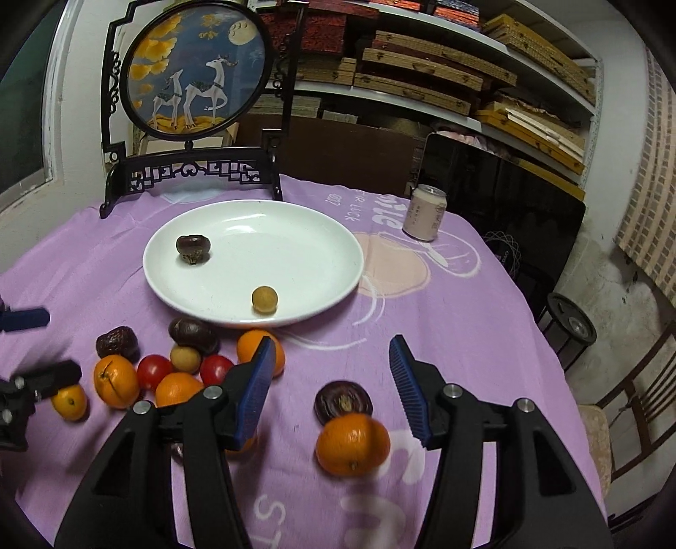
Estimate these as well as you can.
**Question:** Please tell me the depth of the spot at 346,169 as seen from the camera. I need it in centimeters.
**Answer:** 109.2 cm

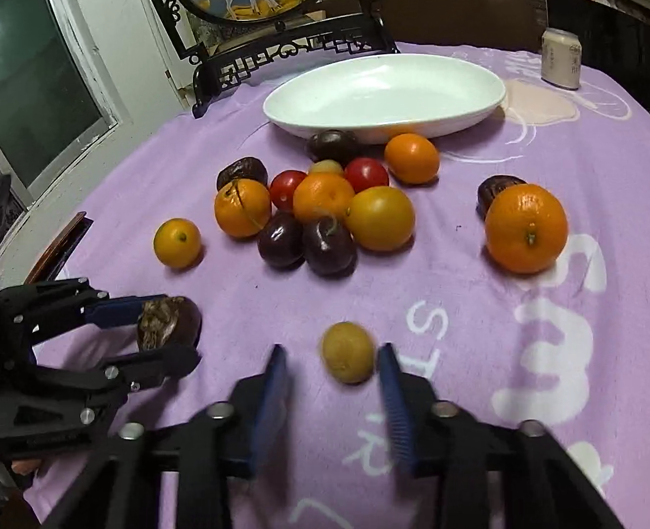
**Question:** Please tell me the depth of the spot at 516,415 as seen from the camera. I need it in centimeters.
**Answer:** 9.4 cm

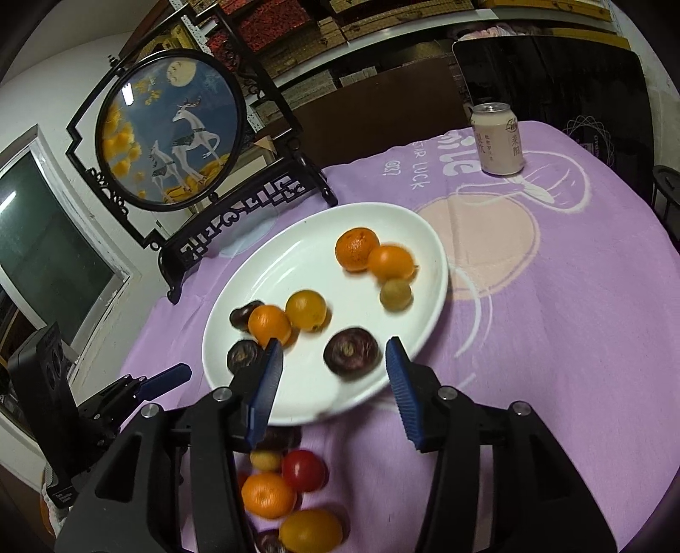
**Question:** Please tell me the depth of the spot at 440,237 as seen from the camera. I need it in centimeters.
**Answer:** 25.0 cm

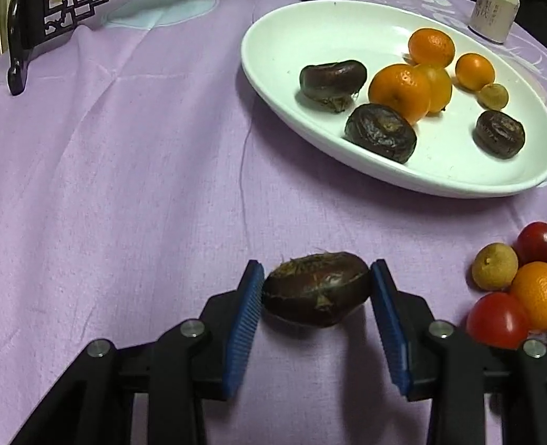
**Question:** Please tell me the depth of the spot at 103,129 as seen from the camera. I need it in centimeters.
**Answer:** 19.0 cm

